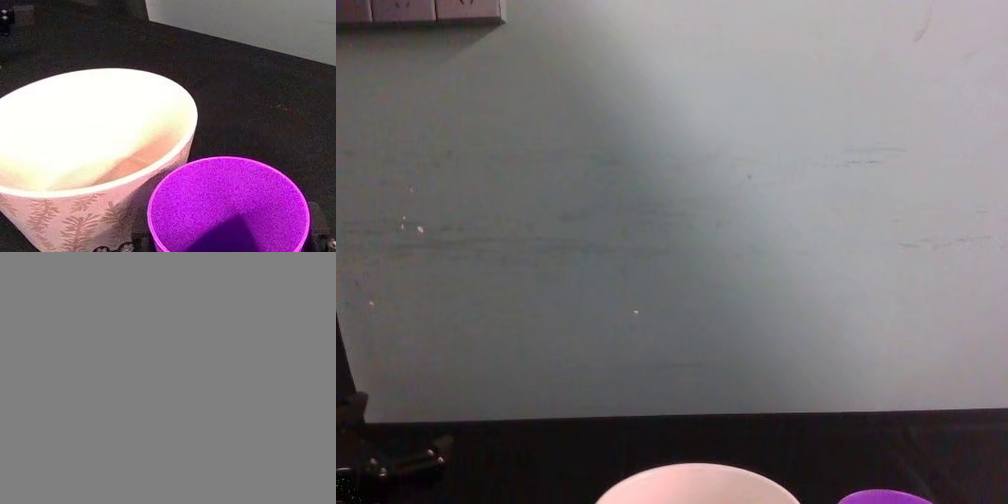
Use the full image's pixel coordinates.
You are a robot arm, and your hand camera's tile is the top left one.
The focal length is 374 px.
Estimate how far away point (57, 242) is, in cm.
18.6
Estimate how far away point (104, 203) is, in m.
0.17
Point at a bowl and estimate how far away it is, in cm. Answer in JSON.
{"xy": [71, 222], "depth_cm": 17.4}
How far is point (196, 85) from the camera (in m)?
0.42
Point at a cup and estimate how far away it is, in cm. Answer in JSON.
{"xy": [226, 222], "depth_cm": 16.5}
